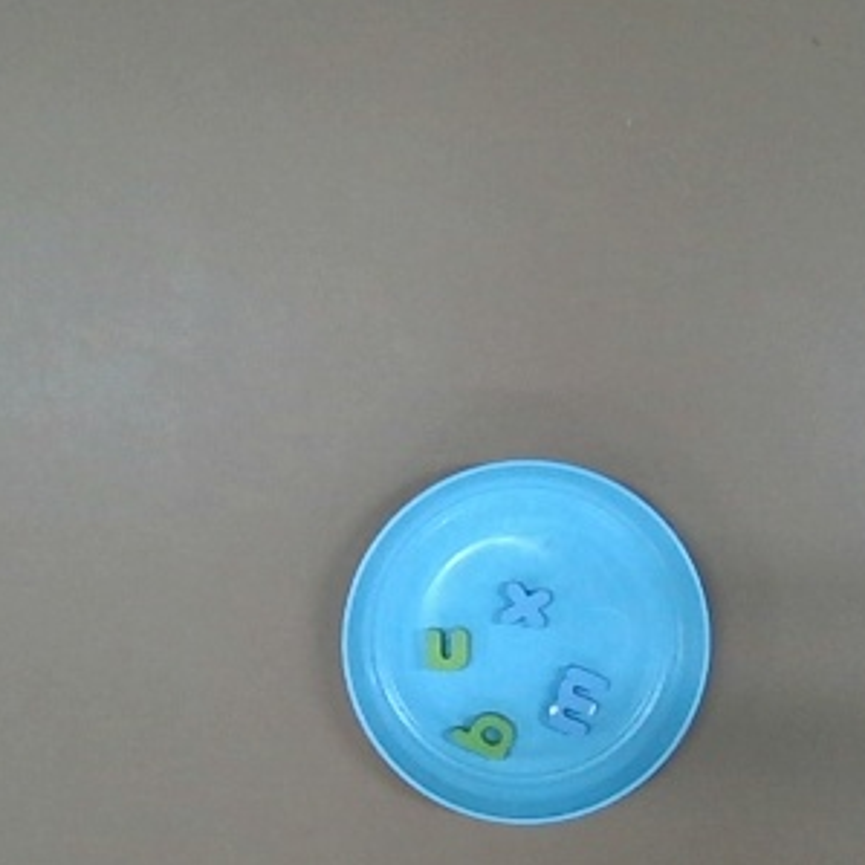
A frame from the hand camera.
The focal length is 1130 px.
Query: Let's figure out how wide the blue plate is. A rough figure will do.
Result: 20 cm
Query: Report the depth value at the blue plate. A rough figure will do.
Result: 63 cm
